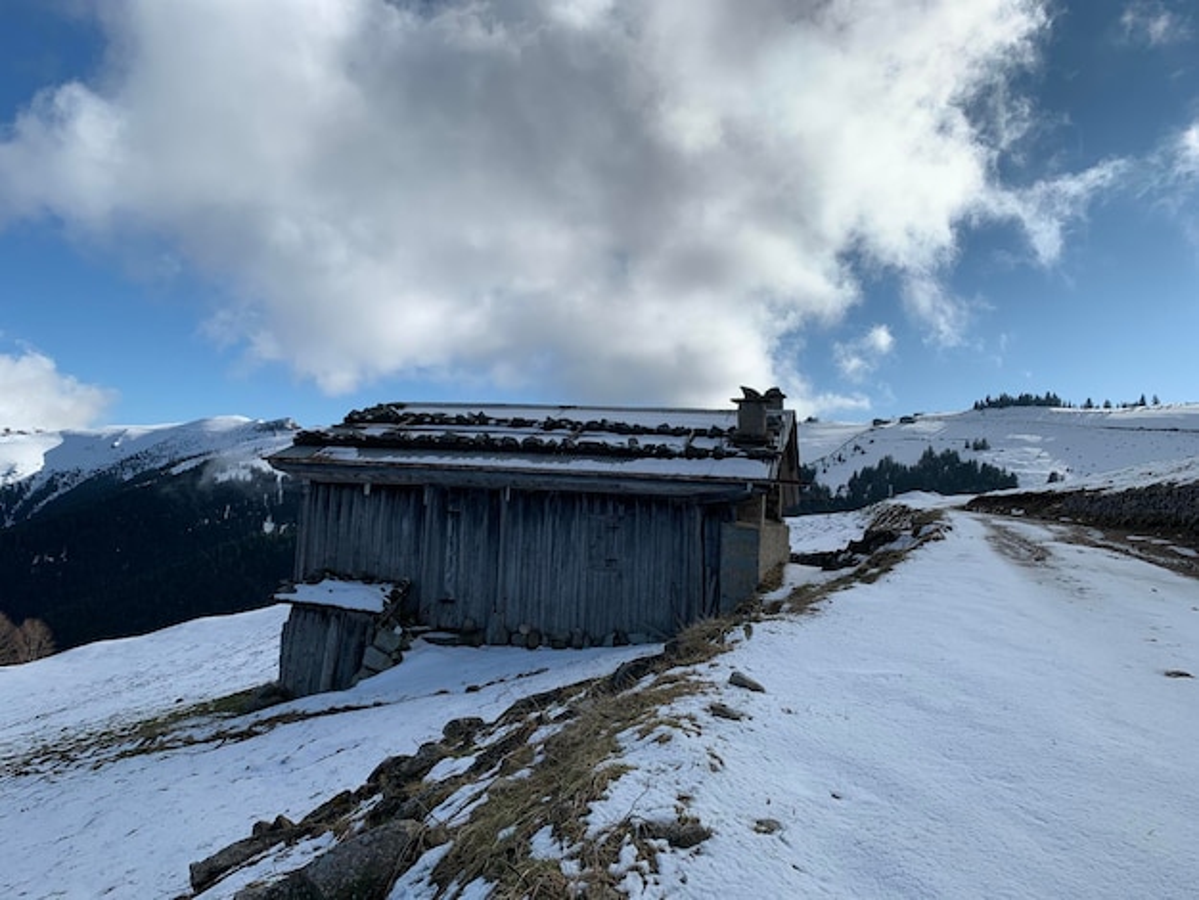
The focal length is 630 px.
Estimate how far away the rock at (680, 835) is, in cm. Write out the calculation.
Opposite edges: (639, 833), (712, 833)
Actual size ~ 36.2 cm
Apparent size = 712 - 639 = 73 px
Depth = focal length * actual size / apparent size = 630 * 36.2 / 73 = 312.4 cm
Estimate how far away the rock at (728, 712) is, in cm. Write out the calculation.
Opposite edges: (708, 707), (744, 716)
Actual size ~ 27.4 cm
Apparent size = sqrt((744 - 708)**2 + (716 - 707)**2) = 37 px
Depth = focal length * actual size / apparent size = 630 * 27.4 / 37 = 466.5 cm
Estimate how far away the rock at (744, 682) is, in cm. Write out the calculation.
Opposite edges: (729, 676), (765, 691)
Actual size ~ 33.6 cm
Apparent size = sqrt((765 - 729)**2 + (691 - 676)**2) = 39 px
Depth = focal length * actual size / apparent size = 630 * 33.6 / 39 = 542.8 cm
